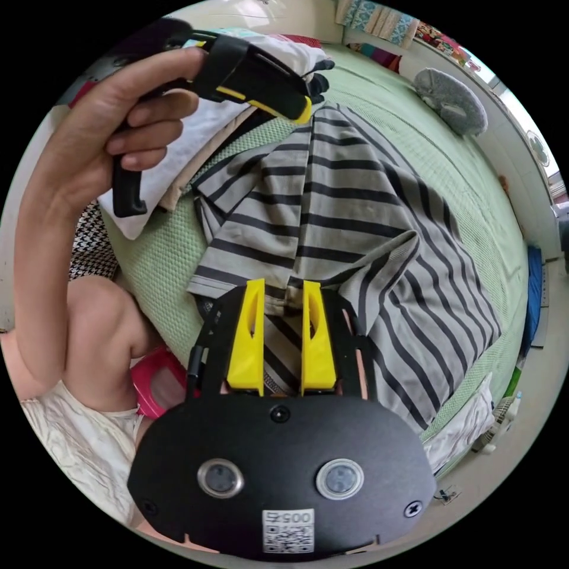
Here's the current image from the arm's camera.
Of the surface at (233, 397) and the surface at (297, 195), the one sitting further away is the surface at (297, 195).
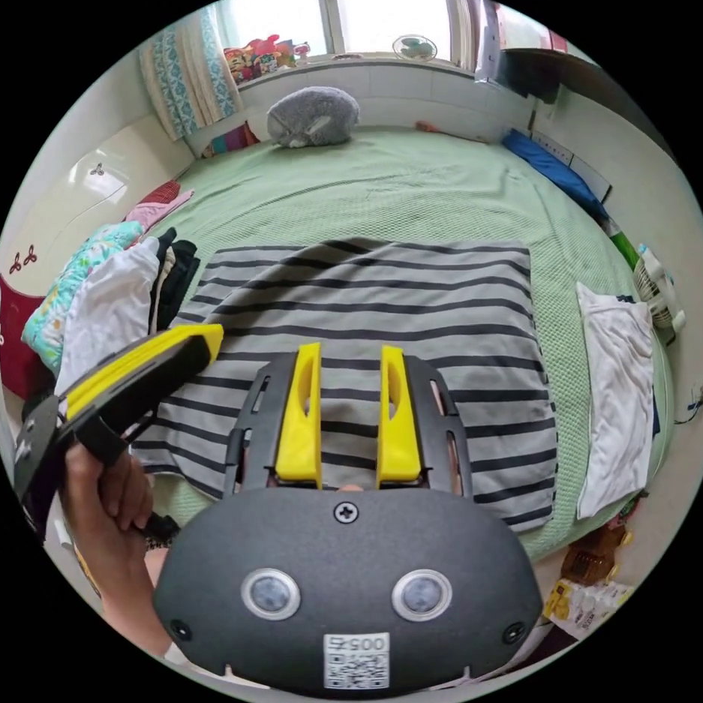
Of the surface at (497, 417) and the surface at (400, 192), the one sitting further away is the surface at (400, 192).
